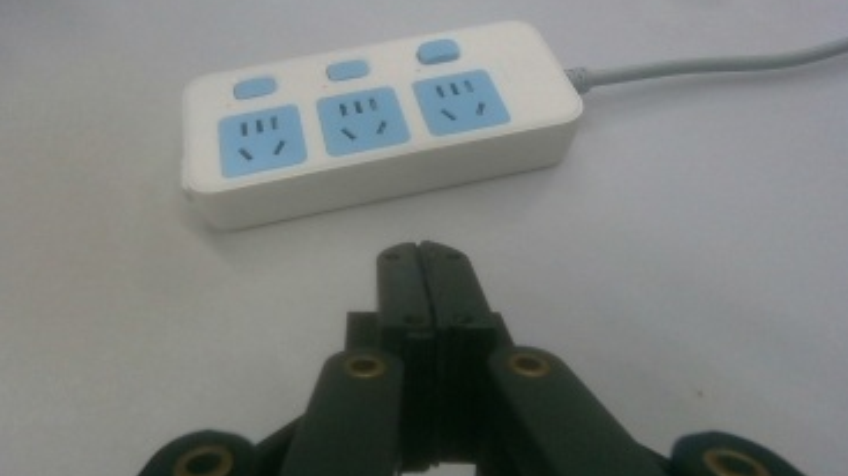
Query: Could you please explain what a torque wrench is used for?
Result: A torque wrench is used to tighten bolts or nuts to a specific torque.
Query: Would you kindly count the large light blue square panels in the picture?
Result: There are three.
Query: Estimate depth: the power strip at pixel [377, 121]. Answer in inches.
Result: 8.2
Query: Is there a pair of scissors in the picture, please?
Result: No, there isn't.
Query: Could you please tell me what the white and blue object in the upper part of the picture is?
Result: It is a power strip.
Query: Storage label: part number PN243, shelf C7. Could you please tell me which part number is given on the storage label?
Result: The part number on the label is PN243.
